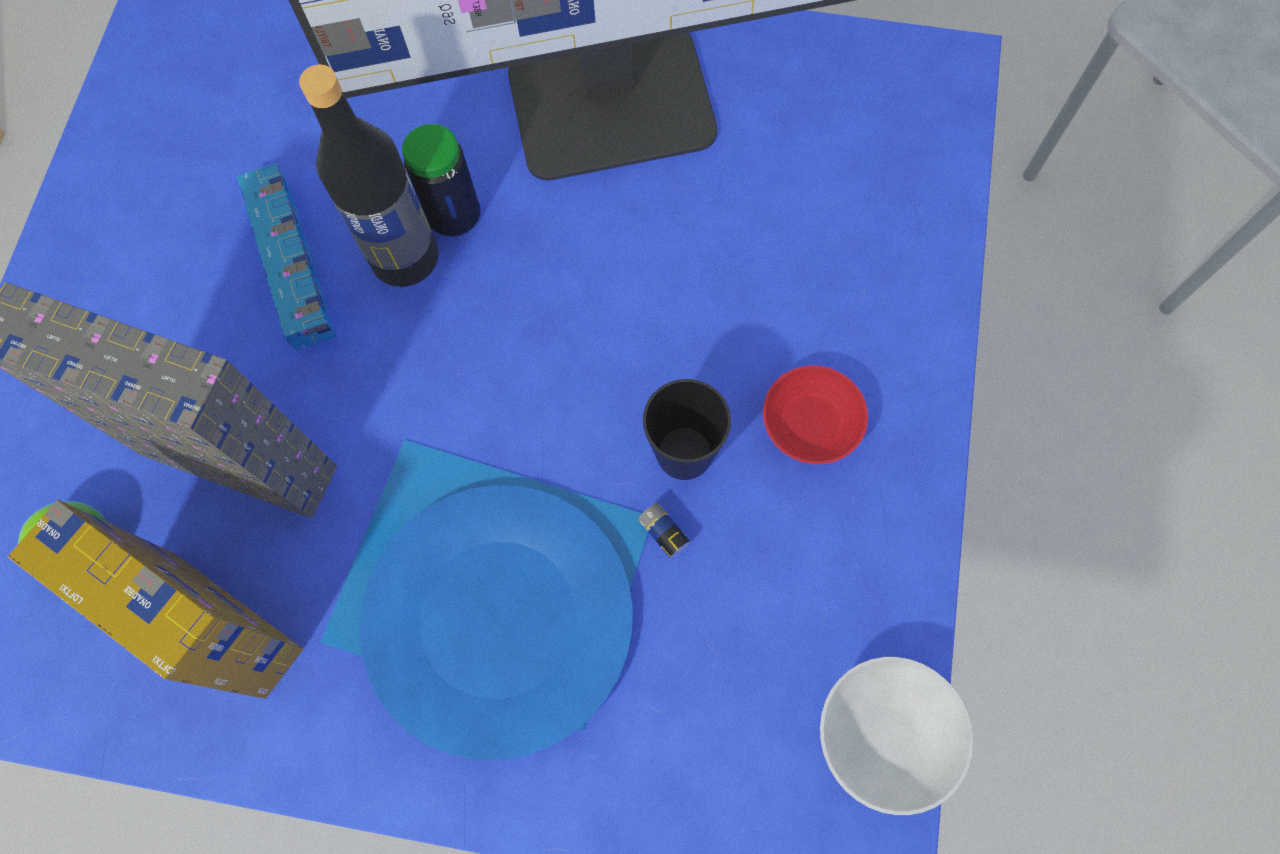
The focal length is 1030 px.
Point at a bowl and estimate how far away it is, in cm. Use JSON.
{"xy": [815, 414], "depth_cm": 105.8}
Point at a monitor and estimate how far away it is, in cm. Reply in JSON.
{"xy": [555, 93], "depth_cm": 118.3}
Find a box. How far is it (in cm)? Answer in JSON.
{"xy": [286, 257], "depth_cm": 109.1}
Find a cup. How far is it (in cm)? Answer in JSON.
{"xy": [686, 426], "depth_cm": 105.3}
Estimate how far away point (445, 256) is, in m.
1.129
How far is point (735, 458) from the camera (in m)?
1.049
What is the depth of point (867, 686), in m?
0.960
